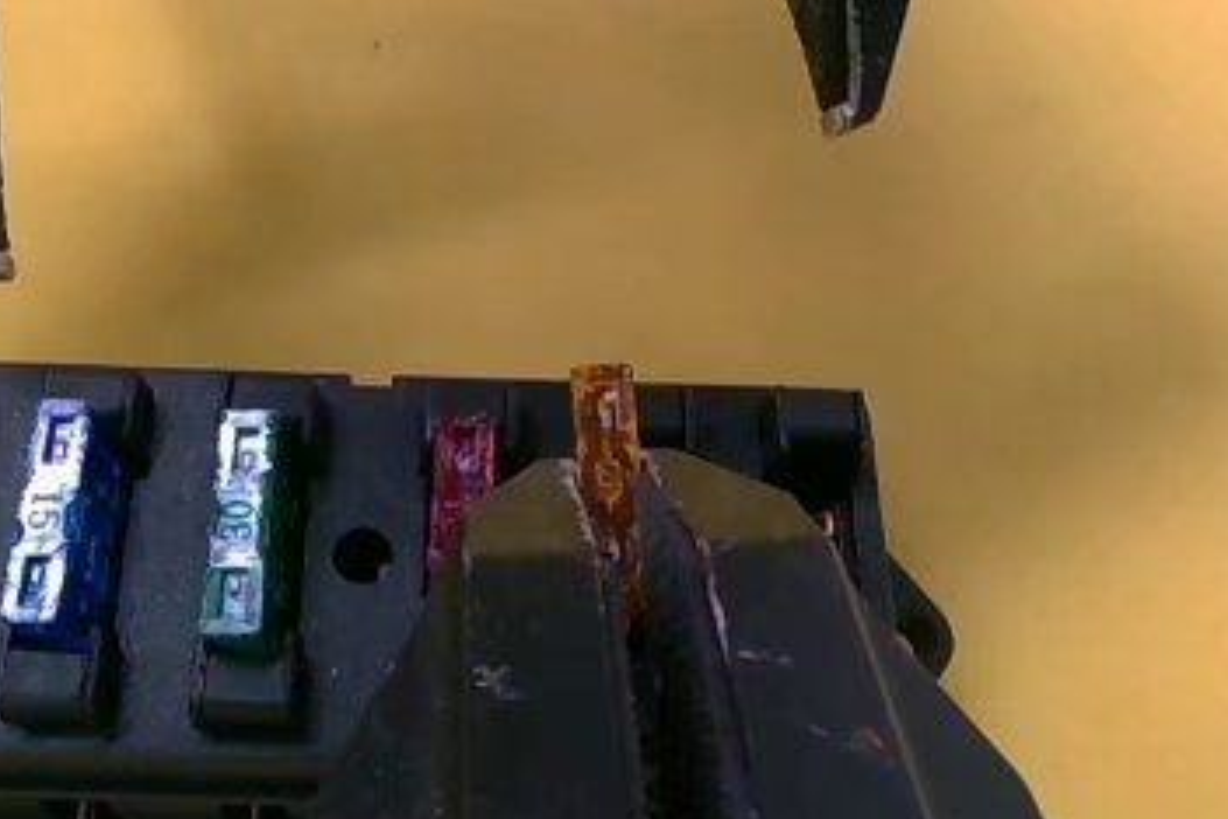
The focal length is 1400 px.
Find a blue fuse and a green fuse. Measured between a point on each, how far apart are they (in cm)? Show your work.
Blue fuse: pixel (71, 495), depth ≈ 12.1 cm
Green fuse: pixel (250, 547), depth ≈ 12.0 cm
Gap in the image plane ≈ 1.6 cm
Depth gap = 12.1 − 12.0 = 0.1 cm
Straight-line distance = √(gap in the image plane² + depth gap²) = √(1.6² + 0.1²) = 1.6 cm
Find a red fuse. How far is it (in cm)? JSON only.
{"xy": [467, 442], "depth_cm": 12.5}
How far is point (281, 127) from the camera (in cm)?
17.2
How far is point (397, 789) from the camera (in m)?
0.063
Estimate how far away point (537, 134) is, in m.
0.174
